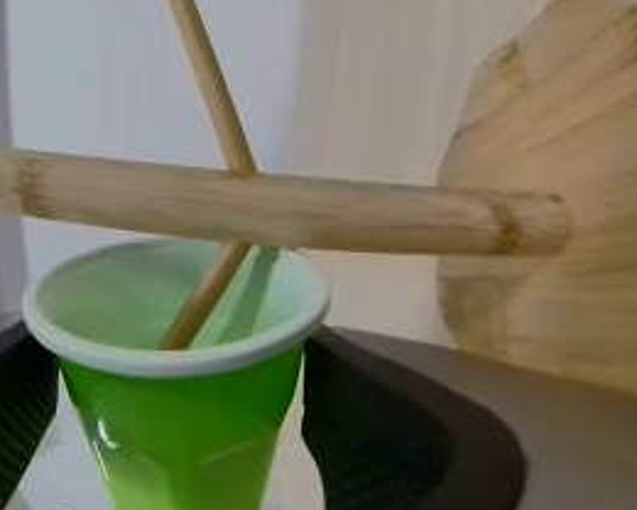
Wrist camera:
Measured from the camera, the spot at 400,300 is 10.6 inches away.
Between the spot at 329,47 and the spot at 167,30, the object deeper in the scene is the spot at 167,30.
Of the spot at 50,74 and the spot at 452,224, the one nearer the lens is the spot at 452,224.
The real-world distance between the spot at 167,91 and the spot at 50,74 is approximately 9.7 inches.
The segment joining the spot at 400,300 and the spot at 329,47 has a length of 12.8 inches.
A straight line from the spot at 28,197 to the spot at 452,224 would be 4.8 inches long.
